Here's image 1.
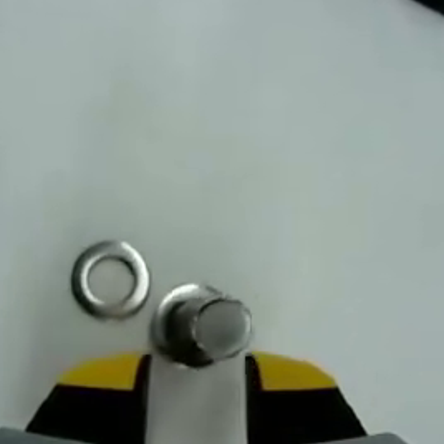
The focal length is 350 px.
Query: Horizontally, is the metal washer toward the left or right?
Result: left
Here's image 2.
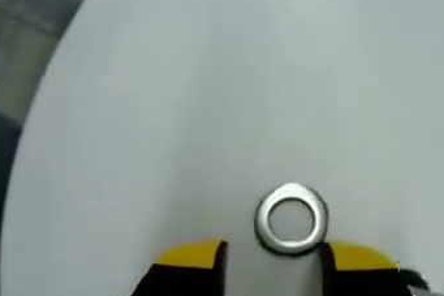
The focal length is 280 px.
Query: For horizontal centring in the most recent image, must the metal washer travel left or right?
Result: left
